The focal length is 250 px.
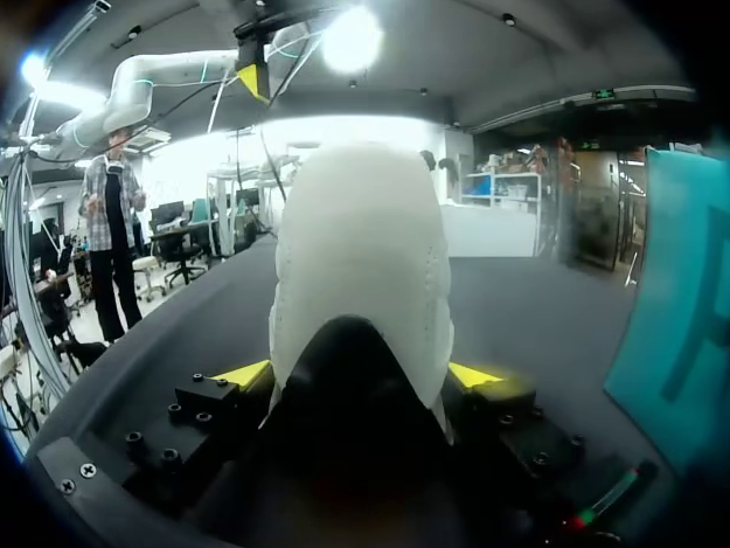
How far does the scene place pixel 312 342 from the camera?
0.07 m

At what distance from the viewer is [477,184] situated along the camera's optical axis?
13.759 feet

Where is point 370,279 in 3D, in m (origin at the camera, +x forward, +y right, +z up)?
(0.072, 0.002, -0.002)

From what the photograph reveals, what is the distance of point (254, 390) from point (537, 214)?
369.3 centimetres

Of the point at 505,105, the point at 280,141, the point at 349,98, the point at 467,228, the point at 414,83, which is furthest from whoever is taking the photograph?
the point at 349,98

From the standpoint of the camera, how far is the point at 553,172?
236.0 centimetres

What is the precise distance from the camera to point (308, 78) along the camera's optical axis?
3044 mm

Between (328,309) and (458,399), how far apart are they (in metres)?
0.06

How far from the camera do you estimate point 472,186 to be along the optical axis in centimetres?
435.5

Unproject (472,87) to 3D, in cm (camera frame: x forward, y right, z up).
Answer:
(314.6, 193.3, 333.2)

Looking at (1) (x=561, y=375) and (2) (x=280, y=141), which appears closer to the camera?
(1) (x=561, y=375)

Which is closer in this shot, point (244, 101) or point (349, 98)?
point (244, 101)

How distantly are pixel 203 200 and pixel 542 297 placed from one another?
2529 mm

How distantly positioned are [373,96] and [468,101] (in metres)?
1.83

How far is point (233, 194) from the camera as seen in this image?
74.13 inches

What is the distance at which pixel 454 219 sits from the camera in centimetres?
43.0

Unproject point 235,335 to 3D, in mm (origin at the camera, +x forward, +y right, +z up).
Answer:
(182, -108, -52)

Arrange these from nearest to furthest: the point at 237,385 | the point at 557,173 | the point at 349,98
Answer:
the point at 237,385, the point at 557,173, the point at 349,98

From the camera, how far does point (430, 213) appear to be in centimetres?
7.7

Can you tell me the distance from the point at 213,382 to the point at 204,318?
0.18 m

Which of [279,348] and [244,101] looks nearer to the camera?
[279,348]

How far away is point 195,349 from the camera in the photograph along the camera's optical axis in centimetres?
15.6

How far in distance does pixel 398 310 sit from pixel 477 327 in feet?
0.51
